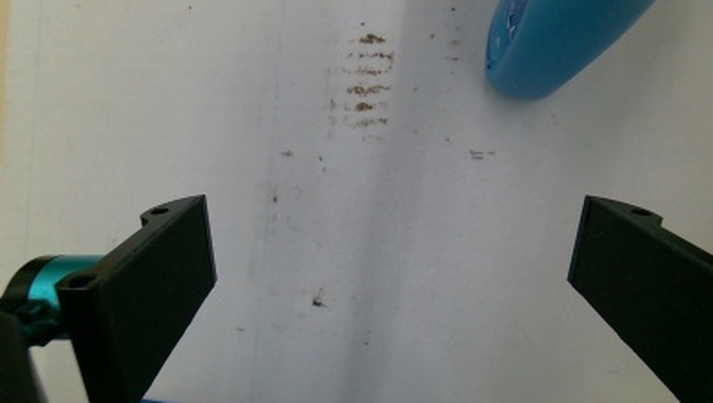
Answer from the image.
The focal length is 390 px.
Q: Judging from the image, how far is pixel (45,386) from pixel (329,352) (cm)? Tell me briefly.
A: It's about 21.0 cm.
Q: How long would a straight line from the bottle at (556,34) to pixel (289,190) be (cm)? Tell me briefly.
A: I'd say 17.6 cm.
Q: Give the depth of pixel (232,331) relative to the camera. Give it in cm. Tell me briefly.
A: I'd estimate 26.6 cm.
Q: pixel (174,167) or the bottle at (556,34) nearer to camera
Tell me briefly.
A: The closer one is the bottle at (556,34).
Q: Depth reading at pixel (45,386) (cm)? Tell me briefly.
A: Its depth is about 27.6 cm.
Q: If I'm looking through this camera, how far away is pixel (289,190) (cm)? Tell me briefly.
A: Approximately 26.1 cm.
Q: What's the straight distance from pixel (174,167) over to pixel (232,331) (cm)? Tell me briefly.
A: They're about 12.2 cm apart.
